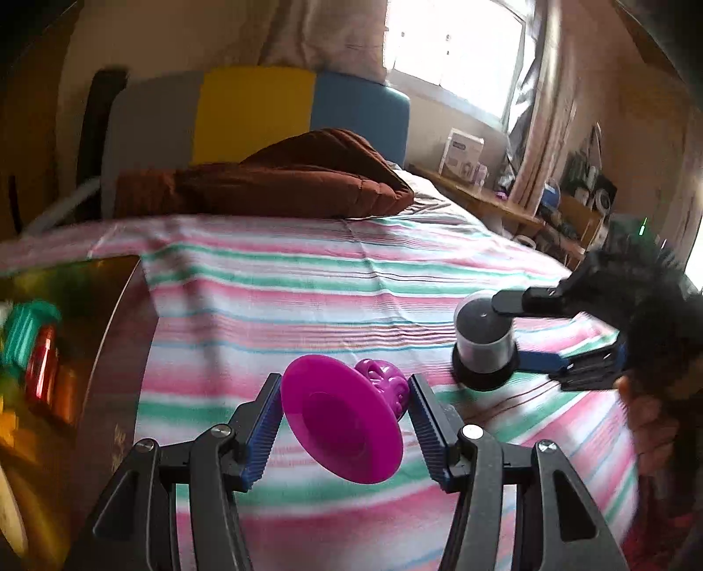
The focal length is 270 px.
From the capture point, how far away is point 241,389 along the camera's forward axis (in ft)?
0.49

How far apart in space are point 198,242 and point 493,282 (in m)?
0.39

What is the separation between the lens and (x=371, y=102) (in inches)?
29.38

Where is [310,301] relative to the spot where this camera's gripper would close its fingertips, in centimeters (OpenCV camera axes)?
(-3.1, -3.9, 10.4)

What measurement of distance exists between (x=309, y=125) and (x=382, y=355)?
0.82m

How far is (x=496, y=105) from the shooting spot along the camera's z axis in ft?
3.57

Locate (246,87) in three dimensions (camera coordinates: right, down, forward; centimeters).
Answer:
(-31.4, -69.0, 60.3)

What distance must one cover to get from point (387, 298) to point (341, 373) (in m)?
0.18

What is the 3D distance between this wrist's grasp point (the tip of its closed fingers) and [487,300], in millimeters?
104

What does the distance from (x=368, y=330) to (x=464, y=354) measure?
0.08 m

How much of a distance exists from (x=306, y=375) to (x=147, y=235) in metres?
0.32

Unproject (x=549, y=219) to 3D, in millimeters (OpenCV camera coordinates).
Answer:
(1298, -551, 1301)

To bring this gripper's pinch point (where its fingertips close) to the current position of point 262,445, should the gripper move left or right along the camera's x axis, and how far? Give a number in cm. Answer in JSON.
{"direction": "left", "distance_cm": 2.7}

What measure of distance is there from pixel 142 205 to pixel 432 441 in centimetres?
44.4

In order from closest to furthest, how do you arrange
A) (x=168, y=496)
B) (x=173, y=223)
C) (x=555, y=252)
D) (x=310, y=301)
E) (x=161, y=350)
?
(x=168, y=496)
(x=161, y=350)
(x=310, y=301)
(x=173, y=223)
(x=555, y=252)

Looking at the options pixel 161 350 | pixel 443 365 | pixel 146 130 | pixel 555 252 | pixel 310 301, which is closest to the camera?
pixel 161 350

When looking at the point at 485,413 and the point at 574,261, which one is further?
the point at 574,261

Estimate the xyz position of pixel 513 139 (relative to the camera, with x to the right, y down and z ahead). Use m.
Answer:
(0.970, -0.965, 1.121)

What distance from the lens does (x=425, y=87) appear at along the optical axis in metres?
0.95

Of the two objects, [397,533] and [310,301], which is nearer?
[397,533]

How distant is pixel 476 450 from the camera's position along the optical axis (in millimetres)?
64

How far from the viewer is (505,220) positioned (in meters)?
0.99

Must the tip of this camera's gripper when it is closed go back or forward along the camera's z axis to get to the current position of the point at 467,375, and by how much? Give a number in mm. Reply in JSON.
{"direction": "forward", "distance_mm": 50}

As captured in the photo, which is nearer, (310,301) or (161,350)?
(161,350)

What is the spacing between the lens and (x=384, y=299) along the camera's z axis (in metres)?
0.26

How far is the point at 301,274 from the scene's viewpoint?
0.26 metres

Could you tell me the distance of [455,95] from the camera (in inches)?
39.77
